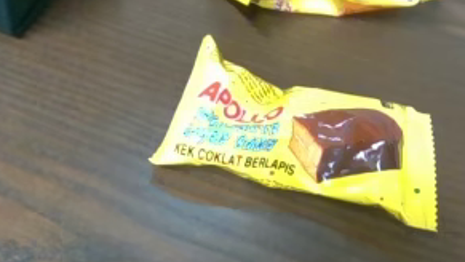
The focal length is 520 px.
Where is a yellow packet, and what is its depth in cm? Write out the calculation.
Pixel: (329, 144)
Endpoints: (181, 99), (433, 160)
Size in pixels = sqrt((433 - 181)**2 + (160 - 99)**2) = 259 px
True size ~ 10.2 cm
Distance from the camera = focal length * true size / size in pixels = 520 * 10.2 / 259 = 20.5 cm
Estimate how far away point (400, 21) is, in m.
0.269
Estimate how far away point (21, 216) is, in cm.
19.1
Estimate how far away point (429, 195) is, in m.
0.200
